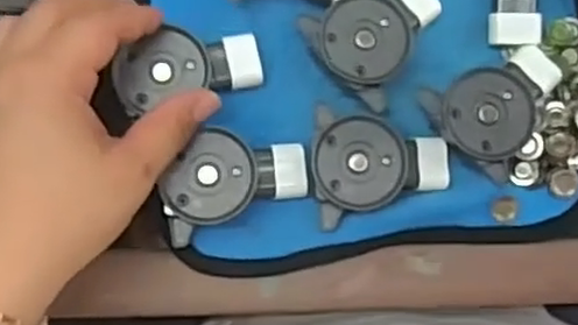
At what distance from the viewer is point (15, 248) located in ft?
0.92

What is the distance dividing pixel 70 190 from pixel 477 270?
19.0 cm

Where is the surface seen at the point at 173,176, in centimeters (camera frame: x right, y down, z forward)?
(-5.0, 0.6, 34.7)

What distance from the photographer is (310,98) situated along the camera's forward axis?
14.83 inches

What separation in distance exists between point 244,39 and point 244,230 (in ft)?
0.29

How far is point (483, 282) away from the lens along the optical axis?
0.37 m

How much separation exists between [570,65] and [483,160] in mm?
72

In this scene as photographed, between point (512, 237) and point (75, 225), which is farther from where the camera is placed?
point (512, 237)

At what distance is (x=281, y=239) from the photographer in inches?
14.17

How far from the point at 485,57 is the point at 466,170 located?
0.06m

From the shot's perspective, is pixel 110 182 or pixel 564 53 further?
pixel 564 53

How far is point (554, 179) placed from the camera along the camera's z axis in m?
0.37

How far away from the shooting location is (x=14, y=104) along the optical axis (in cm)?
28.6

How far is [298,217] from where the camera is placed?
36.1cm

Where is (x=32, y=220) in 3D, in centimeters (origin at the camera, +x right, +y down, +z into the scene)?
(-9.0, 2.0, 28.1)

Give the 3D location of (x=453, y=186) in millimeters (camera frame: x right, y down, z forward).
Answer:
(78, 12, 368)

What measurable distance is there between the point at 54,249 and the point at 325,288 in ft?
0.42

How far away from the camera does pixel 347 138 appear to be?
0.35 meters

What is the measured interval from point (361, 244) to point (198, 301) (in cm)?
8.0

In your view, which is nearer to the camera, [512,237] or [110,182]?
[110,182]

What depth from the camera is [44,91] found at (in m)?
0.29
